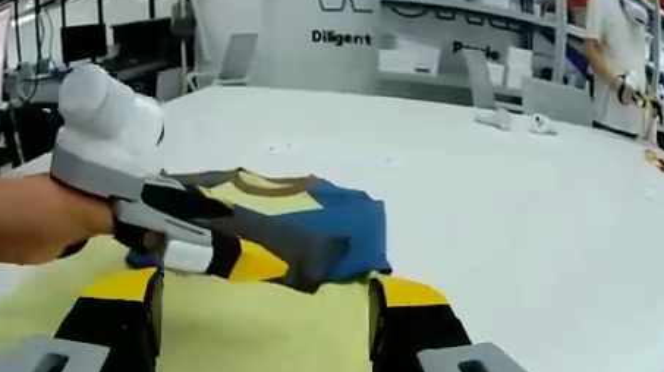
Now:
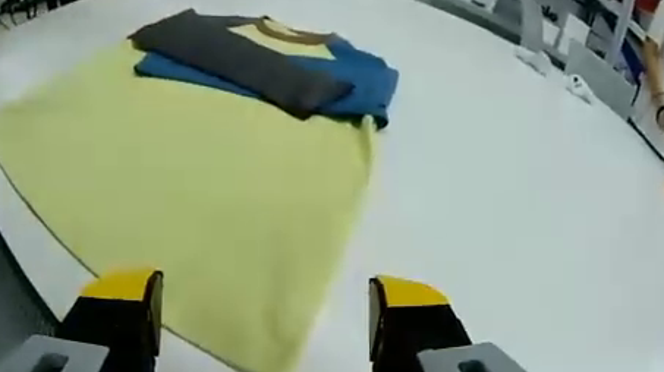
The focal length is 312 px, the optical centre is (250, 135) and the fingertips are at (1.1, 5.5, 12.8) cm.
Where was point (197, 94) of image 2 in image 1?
[197, 287]
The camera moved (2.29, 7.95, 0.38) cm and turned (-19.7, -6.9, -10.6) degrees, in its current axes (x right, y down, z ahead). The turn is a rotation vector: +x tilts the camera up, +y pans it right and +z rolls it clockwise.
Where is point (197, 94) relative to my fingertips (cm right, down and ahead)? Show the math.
In image 1: (197, 287)
Lens distortion: too large to triangulate
Depth by eye ≈ 31.0 cm
Right of the camera ≈ -5.4 cm
Down from the camera ≈ -4.2 cm
From the fingertips = (right, down, depth) - fingertips = (-5.4, -4.2, 31.0) - (1.1, 5.5, 12.8) = (-6.5, -9.7, 18.2) cm
Is that point where the fingertips would close? no
